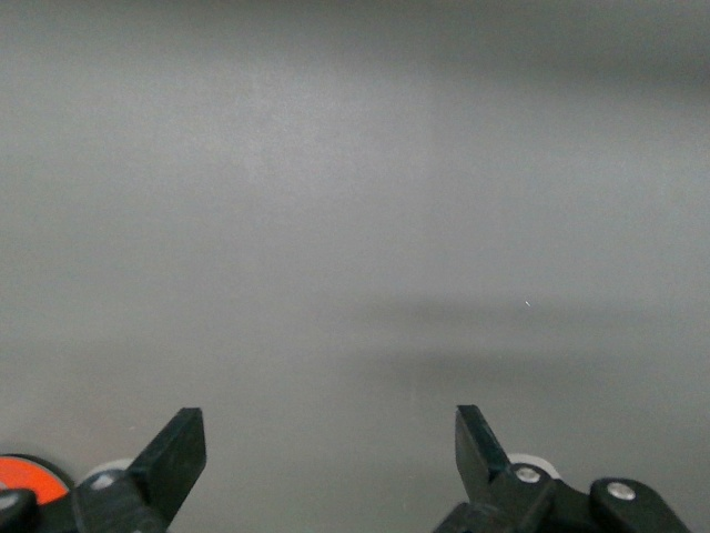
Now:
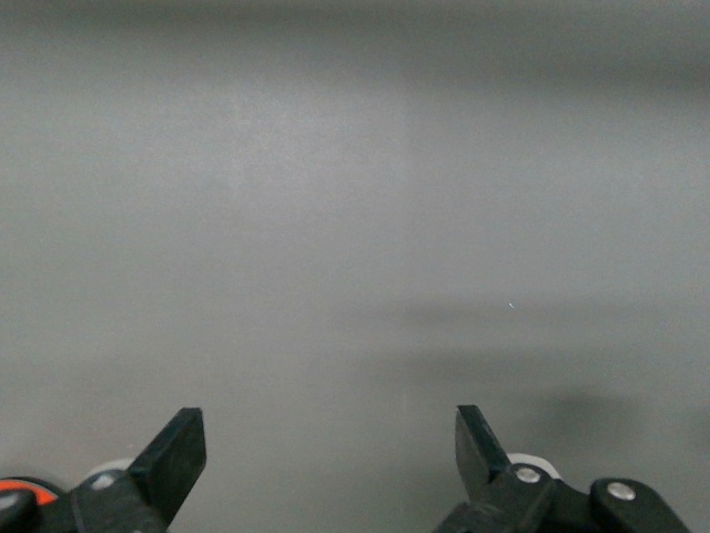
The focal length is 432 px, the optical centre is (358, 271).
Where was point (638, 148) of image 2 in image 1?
[667, 148]
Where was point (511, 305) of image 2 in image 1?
[528, 304]
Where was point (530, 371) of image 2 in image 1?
[543, 371]
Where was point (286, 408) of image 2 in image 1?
[293, 397]
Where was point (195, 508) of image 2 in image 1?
[195, 494]
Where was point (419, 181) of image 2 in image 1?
[441, 172]
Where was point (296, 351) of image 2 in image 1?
[306, 340]
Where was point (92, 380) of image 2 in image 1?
[96, 360]
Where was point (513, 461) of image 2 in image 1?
on the gripper
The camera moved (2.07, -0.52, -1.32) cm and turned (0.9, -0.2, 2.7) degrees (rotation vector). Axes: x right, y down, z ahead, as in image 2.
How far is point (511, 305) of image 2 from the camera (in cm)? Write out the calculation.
In image 1: (528, 304)
Lens distortion: small
With the camera's turn undone = (528, 304) rotated by (-0.9, 0.2, -2.7) degrees = (531, 303)
Shift in x = 531 - 511 = 20 px
Pixels from centre = 531 - 358 = 173 px
Depth = (focal length * move right - pixels from centre * move ahead) / shift = (432 * 2.07 - 173 * (-1.32)) / 20 = (894.24 - (-228.36)) / 20 = 1122.6 / 20 = 56.1 cm
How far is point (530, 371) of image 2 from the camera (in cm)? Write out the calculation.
In image 1: (543, 371)
Lens distortion: small
With the camera's turn undone = (543, 371) rotated by (-0.9, 0.2, -2.7) degrees = (550, 369)
Shift in x = 550 - 530 = 20 px
Pixels from centre = 550 - 358 = 192 px
Depth = (focal length * move right - pixels from centre * move ahead) / shift = (432 * 2.07 - 192 * (-1.32)) / 20 = (894.24 - (-253.44)) / 20 = 1147.68 / 20 = 57.4 cm
